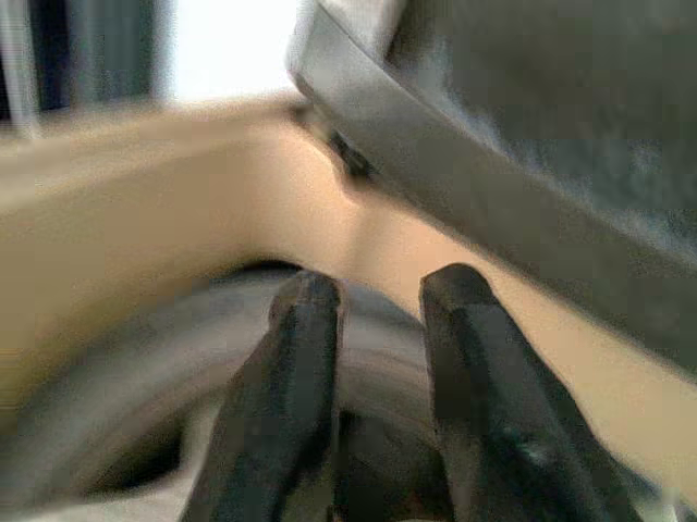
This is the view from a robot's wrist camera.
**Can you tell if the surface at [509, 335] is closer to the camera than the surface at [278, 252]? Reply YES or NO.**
YES.

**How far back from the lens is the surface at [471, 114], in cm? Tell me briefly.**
Estimated at 25.3 centimetres.

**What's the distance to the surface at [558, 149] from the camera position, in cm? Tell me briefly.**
23.9 centimetres from the camera.

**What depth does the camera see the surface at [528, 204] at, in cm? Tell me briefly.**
24.3 centimetres, roughly.

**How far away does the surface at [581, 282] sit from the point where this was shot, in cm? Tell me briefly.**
Roughly 24.0 centimetres from the viewpoint.

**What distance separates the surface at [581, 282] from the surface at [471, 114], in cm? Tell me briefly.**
About 11.1 centimetres.

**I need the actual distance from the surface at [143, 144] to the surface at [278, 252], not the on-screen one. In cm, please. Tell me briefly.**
About 12.0 centimetres, straight-line.

